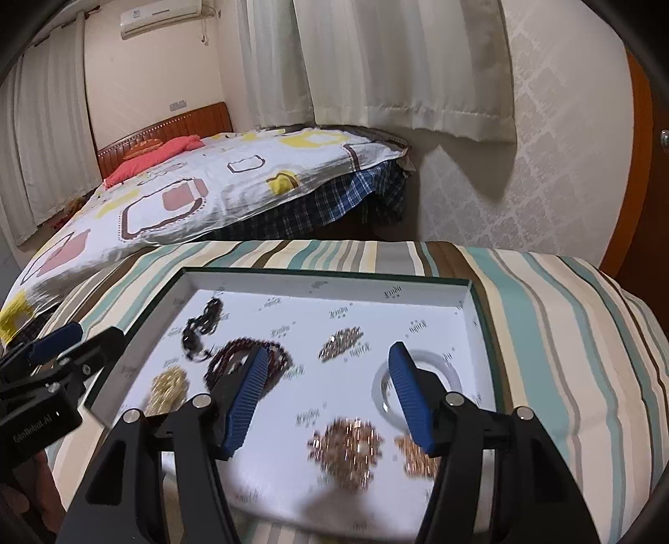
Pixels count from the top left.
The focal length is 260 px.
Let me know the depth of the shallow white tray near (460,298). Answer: 22.6 centimeters
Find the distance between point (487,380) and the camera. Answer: 15.2 centimeters
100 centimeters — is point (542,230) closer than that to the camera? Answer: yep
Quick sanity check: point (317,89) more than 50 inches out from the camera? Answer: nope
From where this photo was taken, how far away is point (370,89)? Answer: 61.1 centimeters
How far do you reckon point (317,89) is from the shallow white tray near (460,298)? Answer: 108.0 centimeters
